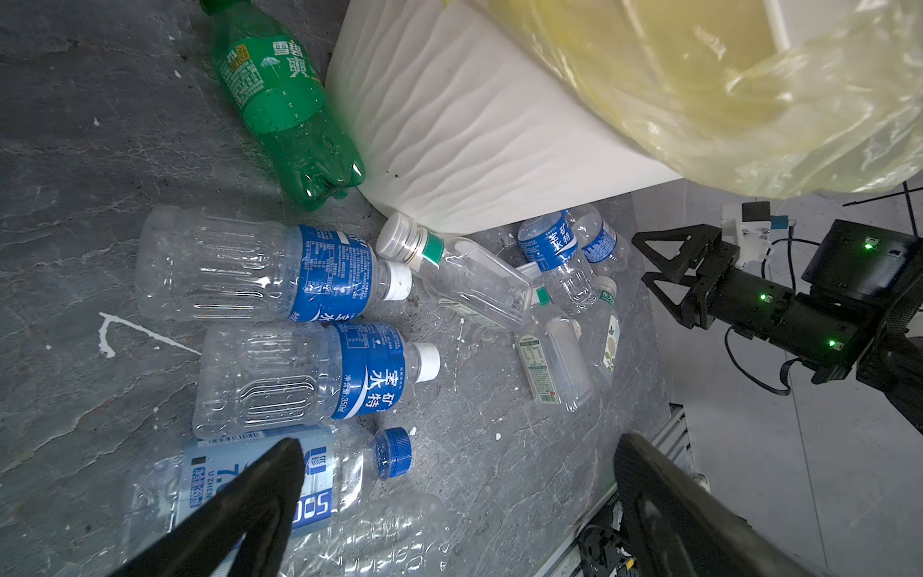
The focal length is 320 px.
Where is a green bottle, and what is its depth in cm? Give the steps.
Location: (279, 100)
Endpoints: (241, 114), (316, 75)
Apparent size = sqrt((316 - 241)**2 + (114 - 75)**2) = 85 px
True size ~ 5.7 cm
Distance = focal length * true size / apparent size = 320 * 5.7 / 85 = 21.5 cm
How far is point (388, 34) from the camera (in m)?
0.181
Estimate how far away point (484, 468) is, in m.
0.348
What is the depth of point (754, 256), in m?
0.380
